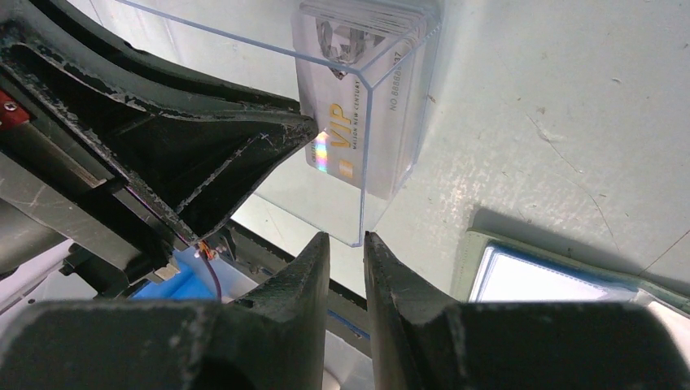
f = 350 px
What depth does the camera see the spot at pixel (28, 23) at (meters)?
0.084 m

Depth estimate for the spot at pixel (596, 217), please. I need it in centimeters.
16.1 cm

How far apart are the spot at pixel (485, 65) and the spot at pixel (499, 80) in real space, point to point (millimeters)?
8 mm

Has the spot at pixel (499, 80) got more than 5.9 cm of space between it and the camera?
yes

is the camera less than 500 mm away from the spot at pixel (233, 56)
yes

